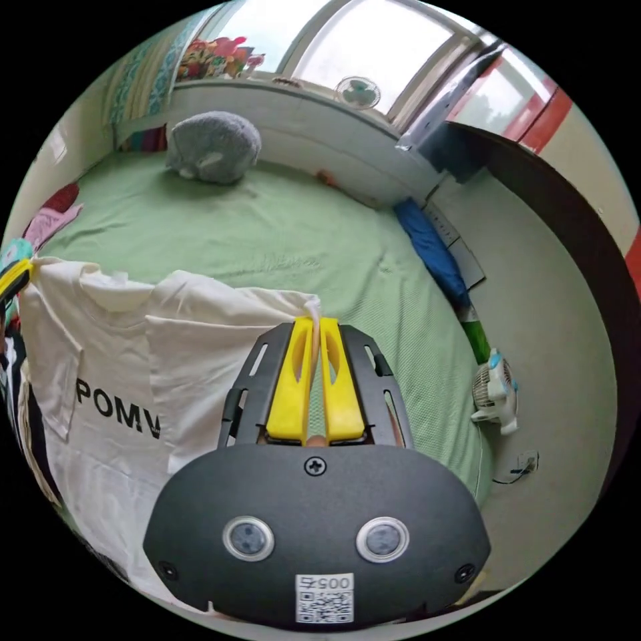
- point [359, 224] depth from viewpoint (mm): 725
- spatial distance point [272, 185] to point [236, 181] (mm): 155
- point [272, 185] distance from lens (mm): 652
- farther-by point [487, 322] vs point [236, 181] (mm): 91
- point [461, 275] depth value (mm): 809
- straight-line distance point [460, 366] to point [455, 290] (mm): 346
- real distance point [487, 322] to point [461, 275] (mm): 288
